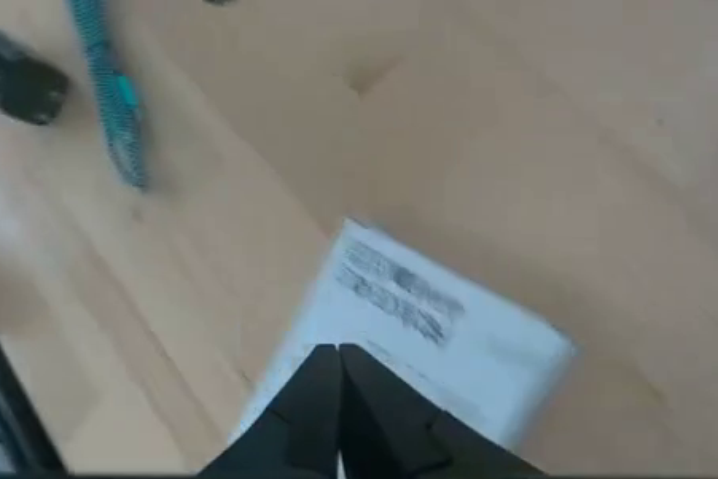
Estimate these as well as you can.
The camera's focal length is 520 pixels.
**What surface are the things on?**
They are on a light wooden surface.

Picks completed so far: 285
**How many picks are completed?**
So far, 285 picks have been completed.

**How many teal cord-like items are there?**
Just one

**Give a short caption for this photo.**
A robot gripper hovers over a white box-like item with dark printing.

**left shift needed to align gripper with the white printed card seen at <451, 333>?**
no

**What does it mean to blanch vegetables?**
Boil briefly, then chill in ice water

